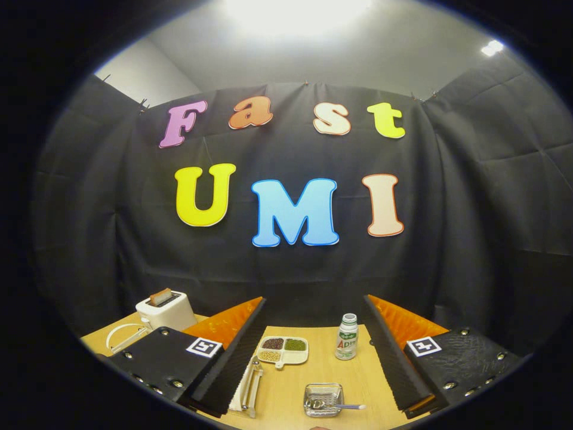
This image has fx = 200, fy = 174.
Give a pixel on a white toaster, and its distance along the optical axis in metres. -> (165,309), 0.453 m
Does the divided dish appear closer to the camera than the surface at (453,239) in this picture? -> Yes.
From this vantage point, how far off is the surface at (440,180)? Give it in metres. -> 0.665 m.
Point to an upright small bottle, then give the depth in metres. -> (347,337), 0.376 m
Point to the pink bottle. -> No pink bottle visible.
